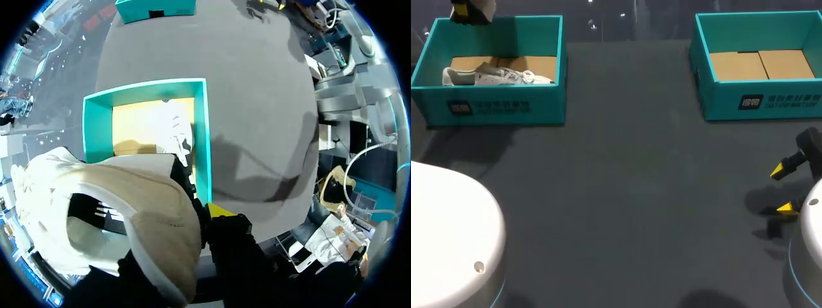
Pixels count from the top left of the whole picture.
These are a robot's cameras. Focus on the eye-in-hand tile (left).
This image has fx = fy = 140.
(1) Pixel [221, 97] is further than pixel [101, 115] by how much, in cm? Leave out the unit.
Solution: 10.3
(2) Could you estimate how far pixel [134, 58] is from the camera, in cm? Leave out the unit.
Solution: 34.6
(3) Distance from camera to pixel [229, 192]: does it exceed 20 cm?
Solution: yes
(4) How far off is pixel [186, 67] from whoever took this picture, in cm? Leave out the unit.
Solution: 37.8
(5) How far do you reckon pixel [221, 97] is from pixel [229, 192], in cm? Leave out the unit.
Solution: 32.0
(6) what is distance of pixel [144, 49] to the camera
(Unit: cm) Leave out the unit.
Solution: 34.5
